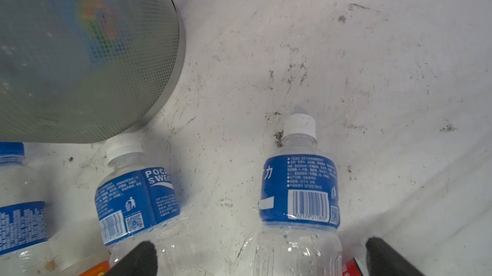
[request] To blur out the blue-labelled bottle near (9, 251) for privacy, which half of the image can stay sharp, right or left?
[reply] right
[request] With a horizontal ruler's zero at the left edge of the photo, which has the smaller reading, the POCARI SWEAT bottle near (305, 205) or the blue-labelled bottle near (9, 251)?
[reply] the blue-labelled bottle
